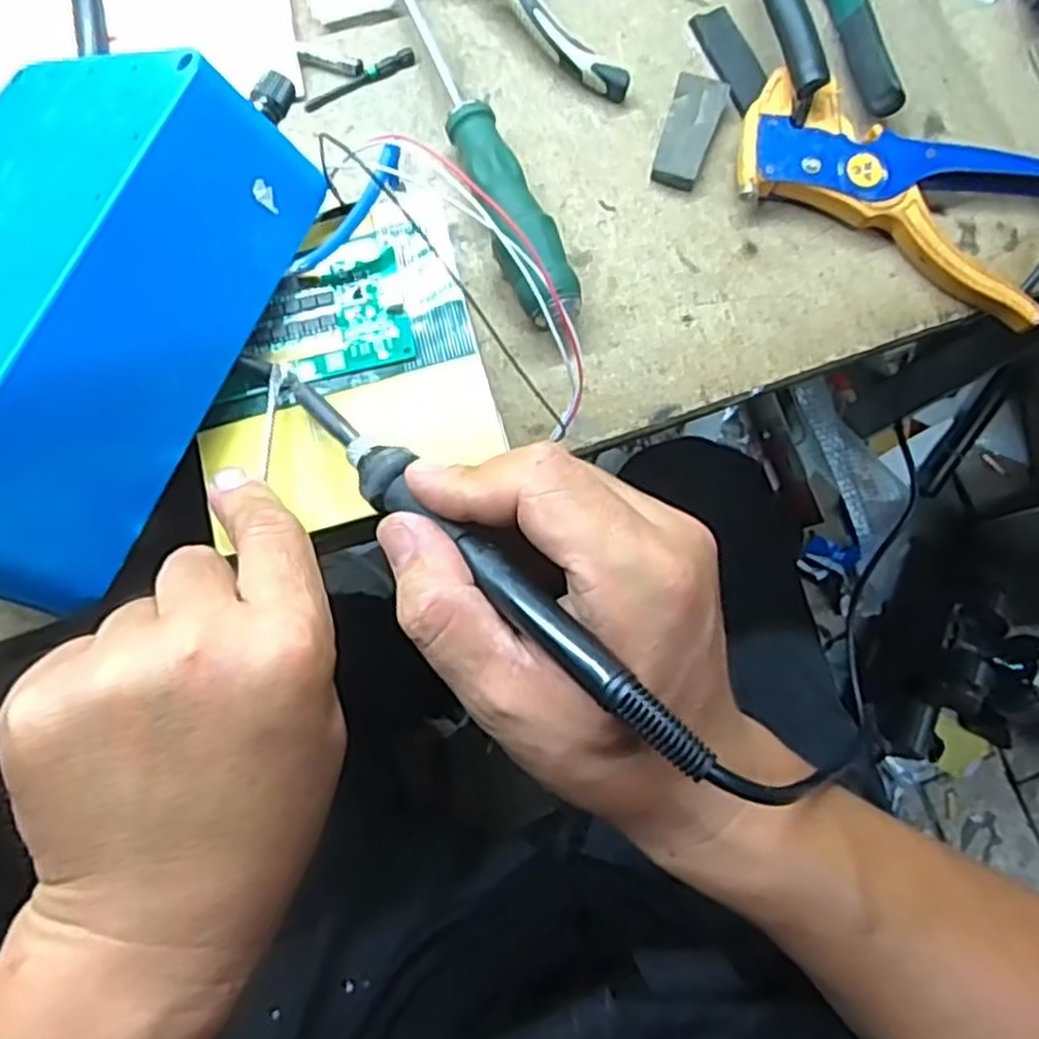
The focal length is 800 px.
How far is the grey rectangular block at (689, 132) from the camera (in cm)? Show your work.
Edge pixels: (708, 77), (673, 188)
True size ≈ 6.0 cm
Apparent size = √((708 − 673)² + (188 − 77)²) = 116 px
Distance from the camera = focal length × true size / apparent size = 800 × 6.0 / 116 = 41.4 cm
